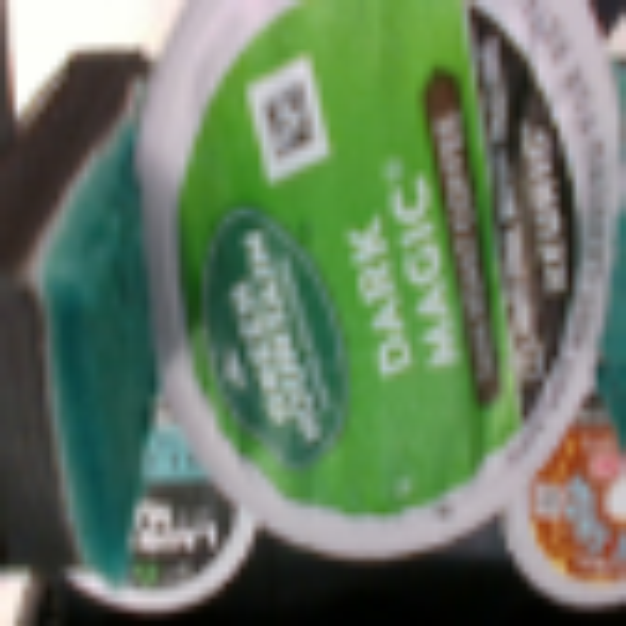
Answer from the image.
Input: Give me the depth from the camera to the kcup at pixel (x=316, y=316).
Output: Around 9.3 cm.
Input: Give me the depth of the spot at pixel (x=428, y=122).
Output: Around 7.8 cm.
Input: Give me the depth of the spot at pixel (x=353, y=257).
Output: Around 8.7 cm.
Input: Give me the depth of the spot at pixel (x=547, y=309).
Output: Around 9.3 cm.
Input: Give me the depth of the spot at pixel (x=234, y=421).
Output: Around 10.5 cm.
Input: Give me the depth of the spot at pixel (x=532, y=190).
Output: Around 8.4 cm.
